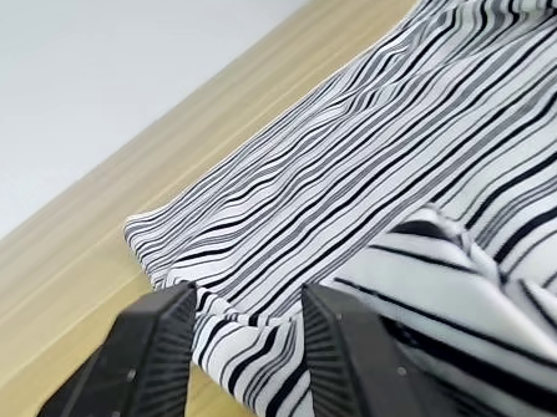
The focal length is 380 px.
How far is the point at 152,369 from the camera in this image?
0.060 metres

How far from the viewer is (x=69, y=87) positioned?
1.715 ft

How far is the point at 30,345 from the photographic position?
9.53 inches

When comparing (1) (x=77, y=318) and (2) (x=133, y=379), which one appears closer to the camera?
(2) (x=133, y=379)

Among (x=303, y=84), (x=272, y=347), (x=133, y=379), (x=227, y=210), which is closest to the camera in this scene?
(x=133, y=379)

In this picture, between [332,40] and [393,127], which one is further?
[332,40]

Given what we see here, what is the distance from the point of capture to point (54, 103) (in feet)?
1.690

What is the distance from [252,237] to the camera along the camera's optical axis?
0.218 meters

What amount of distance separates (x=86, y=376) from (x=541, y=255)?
12.9 cm

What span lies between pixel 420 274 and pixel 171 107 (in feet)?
1.892

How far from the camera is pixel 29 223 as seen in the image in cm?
50.1

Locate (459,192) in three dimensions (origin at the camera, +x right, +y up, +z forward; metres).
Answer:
(0.074, 0.006, 0.167)

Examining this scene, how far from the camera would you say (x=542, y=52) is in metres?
0.213

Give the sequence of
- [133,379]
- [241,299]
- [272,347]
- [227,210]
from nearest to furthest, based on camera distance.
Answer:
[133,379], [272,347], [241,299], [227,210]

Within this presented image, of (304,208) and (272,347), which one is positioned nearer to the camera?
(272,347)

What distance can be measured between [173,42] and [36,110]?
221 mm

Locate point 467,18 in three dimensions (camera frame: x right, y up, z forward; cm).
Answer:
(12.9, 13.0, 29.0)

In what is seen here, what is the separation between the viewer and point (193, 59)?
603 mm

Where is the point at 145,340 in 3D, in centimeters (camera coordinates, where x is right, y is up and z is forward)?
(-2.4, -2.3, 6.3)

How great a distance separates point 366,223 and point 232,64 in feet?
1.705

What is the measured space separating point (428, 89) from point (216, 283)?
17.6 cm

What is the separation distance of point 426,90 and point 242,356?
20.4 cm

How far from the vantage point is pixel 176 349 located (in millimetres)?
73
